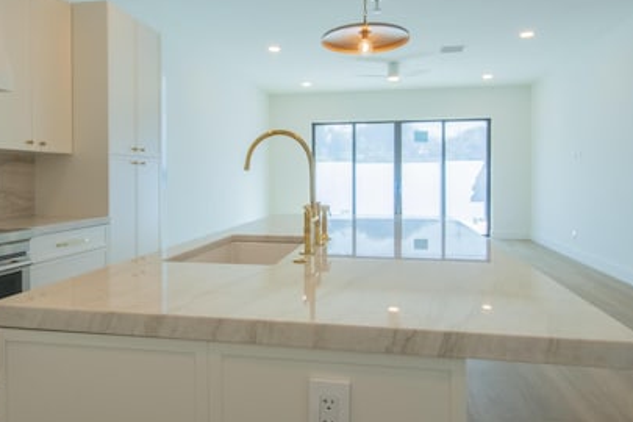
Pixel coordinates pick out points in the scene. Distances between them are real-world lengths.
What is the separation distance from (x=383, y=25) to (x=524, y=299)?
2072 millimetres

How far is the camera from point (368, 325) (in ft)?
2.85

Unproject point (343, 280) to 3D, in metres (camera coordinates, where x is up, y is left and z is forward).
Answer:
(-0.18, -0.07, 1.21)

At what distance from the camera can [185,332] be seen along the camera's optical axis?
3.01 ft

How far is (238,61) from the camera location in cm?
603

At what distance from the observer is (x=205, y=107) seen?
569cm

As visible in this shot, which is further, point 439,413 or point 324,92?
point 324,92

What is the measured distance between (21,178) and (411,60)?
4832 millimetres

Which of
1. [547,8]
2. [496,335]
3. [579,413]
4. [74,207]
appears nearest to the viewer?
[496,335]

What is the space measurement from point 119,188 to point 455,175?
6452 millimetres

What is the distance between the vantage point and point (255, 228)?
7.73 ft

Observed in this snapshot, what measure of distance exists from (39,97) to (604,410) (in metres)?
3.57

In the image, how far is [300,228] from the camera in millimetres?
2387

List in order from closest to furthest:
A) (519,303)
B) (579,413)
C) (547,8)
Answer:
(519,303)
(579,413)
(547,8)

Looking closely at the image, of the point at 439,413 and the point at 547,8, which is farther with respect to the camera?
the point at 547,8

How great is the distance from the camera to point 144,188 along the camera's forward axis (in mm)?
3321

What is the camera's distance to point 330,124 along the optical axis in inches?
331

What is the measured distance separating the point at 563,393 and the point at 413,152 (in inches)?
238

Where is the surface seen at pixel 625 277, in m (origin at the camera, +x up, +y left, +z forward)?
(-0.68, -3.26, 4.90)

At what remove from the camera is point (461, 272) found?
4.32 ft

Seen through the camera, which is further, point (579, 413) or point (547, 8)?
point (547, 8)

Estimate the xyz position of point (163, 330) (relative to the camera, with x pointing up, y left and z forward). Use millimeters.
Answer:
(-237, 310, 923)

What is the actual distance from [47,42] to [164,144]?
211 cm
